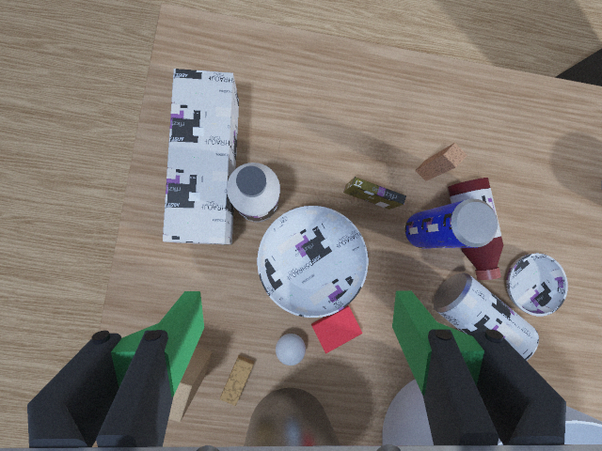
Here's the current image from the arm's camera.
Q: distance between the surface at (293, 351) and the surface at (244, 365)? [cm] 7.2
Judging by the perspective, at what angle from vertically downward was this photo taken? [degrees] 7
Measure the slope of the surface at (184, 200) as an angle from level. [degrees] 0
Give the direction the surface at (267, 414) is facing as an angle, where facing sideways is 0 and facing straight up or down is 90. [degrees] 3
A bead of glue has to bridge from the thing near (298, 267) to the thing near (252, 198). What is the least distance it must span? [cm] 1.0
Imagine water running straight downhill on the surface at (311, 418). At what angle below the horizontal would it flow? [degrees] 87
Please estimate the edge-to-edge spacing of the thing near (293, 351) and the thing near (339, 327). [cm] 1.9
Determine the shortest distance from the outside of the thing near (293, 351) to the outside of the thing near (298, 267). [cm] 3.1
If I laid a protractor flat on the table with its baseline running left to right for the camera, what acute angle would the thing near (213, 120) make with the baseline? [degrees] 88
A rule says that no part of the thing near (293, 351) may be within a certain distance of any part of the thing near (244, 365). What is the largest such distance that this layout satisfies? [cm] 3.3
